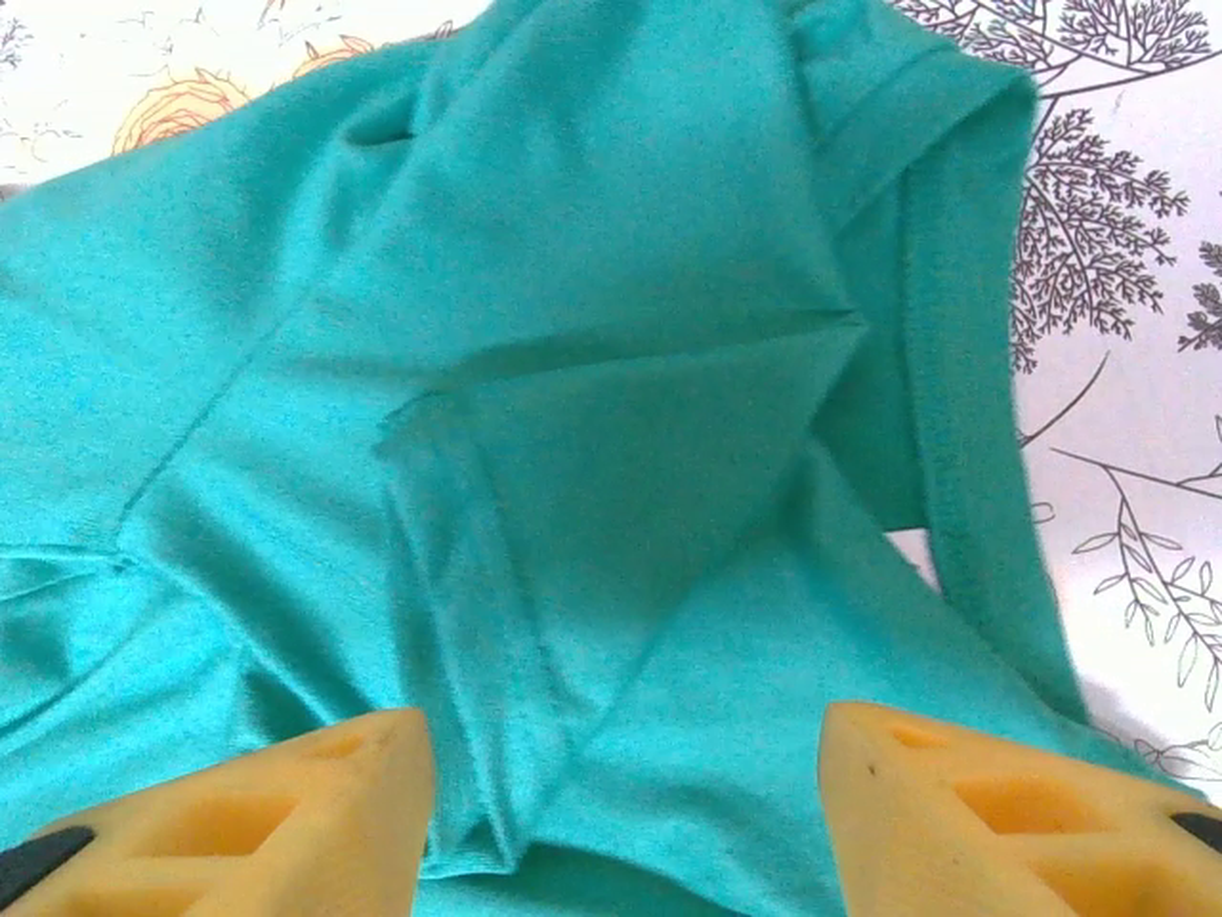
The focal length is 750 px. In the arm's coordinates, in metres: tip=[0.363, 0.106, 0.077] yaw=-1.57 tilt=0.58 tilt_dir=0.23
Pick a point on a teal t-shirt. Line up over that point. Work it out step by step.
Teal t-shirt: pixel (503, 383)
Spot straight below the gripper: (662, 673)
Offset right in the image ≈ -0.030 m
Offset up in the image ≈ 0.057 m
Image right, in the arm's axes = (cos(yaw), sin(yaw)) = (cos(-1.57), sin(-1.57)) = (0.001, -1.000)
Image up, in the arm's axes = (-sin(yaw), cos(yaw)) = (1.000, 0.001)
Move = offset right · image right + offset up · image up = -0.030 · (0.001, -1.000) + 0.057 · (1.000, 0.001) = (0.057, 0.030) m
New position = tip + move = (0.363, 0.106) + (0.057, 0.030) = (0.420, 0.136) m
Length of the move = √(0.057² + 0.030²) = 0.064 m
Lined up before moving (within 0.02 m)? 0.064 ≥ 0.02, so no
